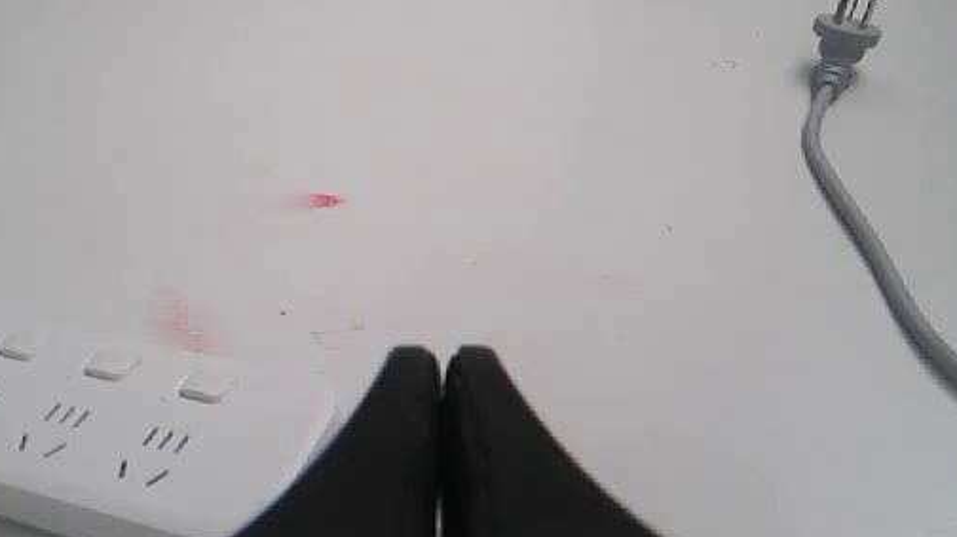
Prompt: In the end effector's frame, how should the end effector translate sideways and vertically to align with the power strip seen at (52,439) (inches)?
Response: You'd move 5.0in to the left and 4.5in down.

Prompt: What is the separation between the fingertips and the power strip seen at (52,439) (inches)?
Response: Looks like 9.6in.

